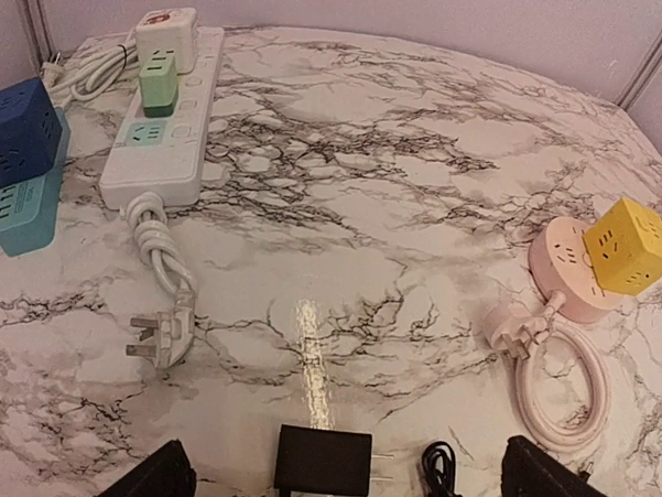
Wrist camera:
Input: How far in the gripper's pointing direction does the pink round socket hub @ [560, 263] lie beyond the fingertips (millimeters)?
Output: 190
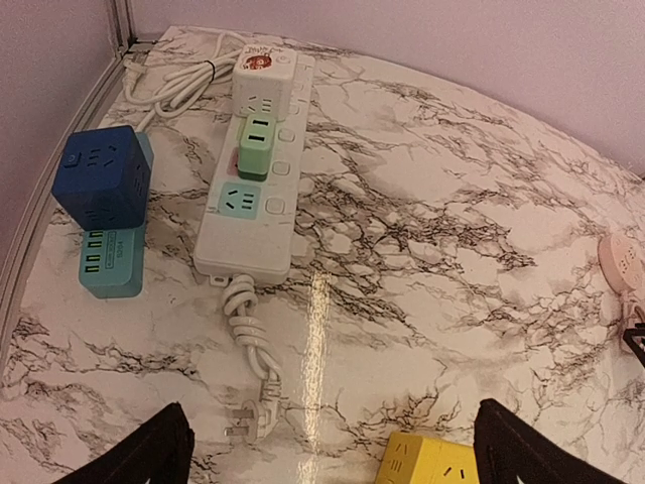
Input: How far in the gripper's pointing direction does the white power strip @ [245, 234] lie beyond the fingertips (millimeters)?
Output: 188
